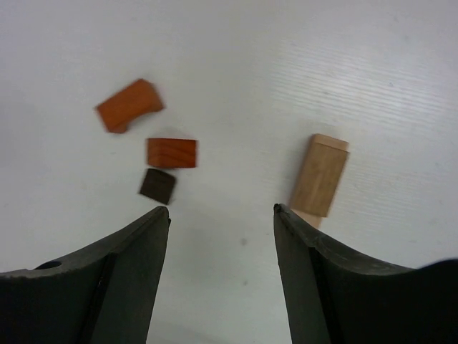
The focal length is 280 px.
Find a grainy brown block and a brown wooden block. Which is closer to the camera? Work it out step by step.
Grainy brown block: at (326, 155), depth ≈ 24.0 cm
Brown wooden block: at (139, 99), depth ≈ 27.7 cm
Compare the depths: 24.0 < 27.7
Closer to the camera: grainy brown block
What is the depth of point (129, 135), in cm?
31.4
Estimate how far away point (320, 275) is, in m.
0.07
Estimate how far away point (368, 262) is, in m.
0.07
